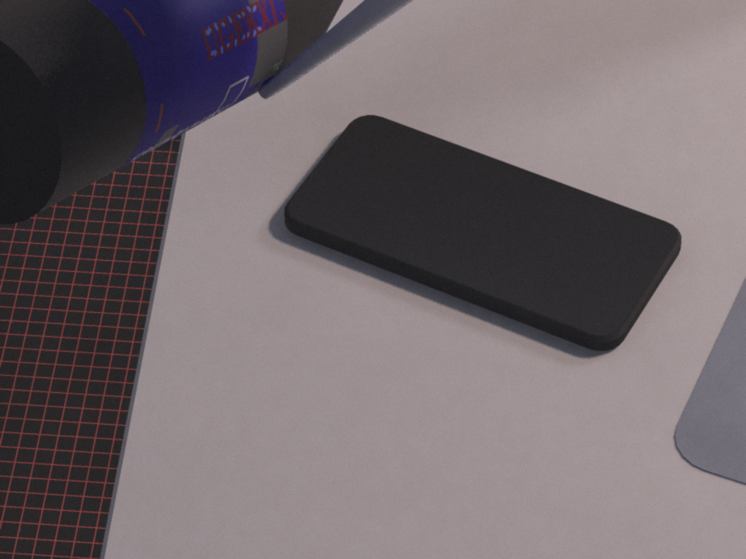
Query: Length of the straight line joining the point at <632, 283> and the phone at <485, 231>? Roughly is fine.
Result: 0.07 m
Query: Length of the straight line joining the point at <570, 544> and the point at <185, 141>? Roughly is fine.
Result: 0.27 m
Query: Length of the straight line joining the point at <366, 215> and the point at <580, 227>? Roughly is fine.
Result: 0.09 m
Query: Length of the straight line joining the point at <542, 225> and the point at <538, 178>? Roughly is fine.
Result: 0.03 m
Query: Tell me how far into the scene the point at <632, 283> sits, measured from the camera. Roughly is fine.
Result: 1.12 m
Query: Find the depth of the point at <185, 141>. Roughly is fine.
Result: 1.18 m
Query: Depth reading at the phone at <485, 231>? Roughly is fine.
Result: 1.14 m
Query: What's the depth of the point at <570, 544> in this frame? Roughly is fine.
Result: 1.04 m
